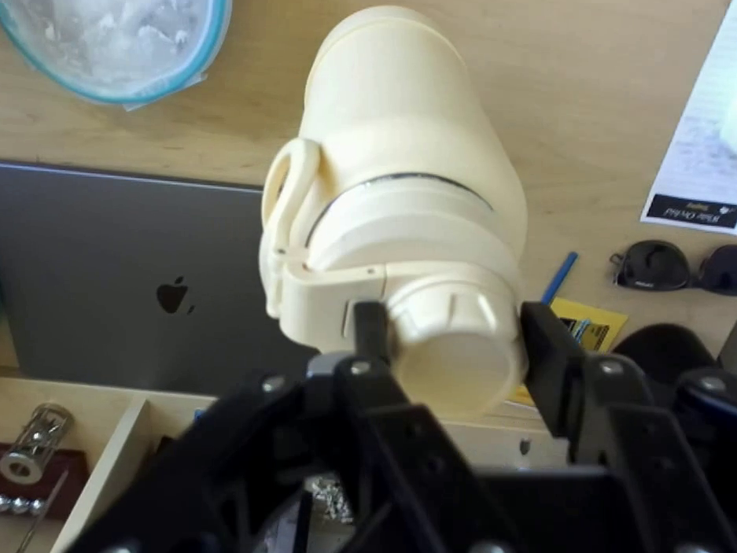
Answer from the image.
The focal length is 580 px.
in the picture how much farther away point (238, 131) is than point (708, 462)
0.376 metres
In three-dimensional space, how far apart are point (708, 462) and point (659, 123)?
0.445 metres
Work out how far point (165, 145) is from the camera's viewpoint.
0.503 metres
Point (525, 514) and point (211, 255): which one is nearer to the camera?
point (525, 514)
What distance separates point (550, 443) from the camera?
0.666 metres
